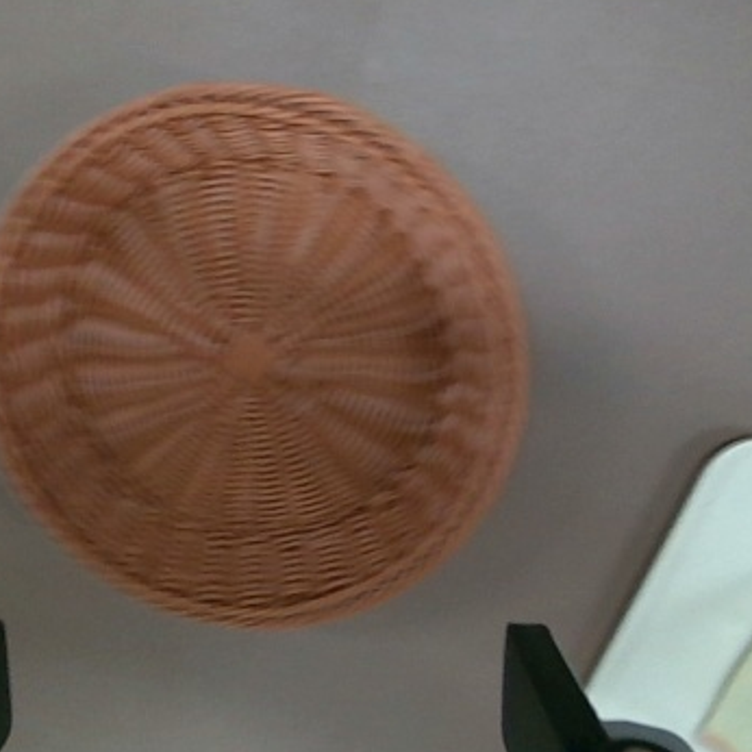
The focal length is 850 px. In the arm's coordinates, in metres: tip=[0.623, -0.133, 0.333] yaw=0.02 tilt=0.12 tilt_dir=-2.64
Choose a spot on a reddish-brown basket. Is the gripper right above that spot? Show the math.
Reddish-brown basket: at (255, 337)
Where the gripper would land: (358, 336)
Gap right in the image ≈ -0.058 m
Gap up in the image ≈ -0.002 m
Image right, in the arm's axes = (cos(yaw), sin(yaw)) = (cos(0.02), sin(0.02)) = (1.000, 0.020)
Image up, in the arm's axes = (-sin(yaw), cos(yaw)) = (-0.020, 1.000)
Move = gap right × image right + gap up × image up = -0.058 × (1.000, 0.020) + (-0.002) × (-0.020, 1.000) = (-0.058, -0.003) m
New position = tip + move = (0.623, -0.133) + (-0.058, -0.003) = (0.565, -0.136) m
Distance to move = √((-0.058)² + (-0.003)²) = 0.058 m
Lined up (within 0.02 m)? 0.058 ≥ 0.02, so no
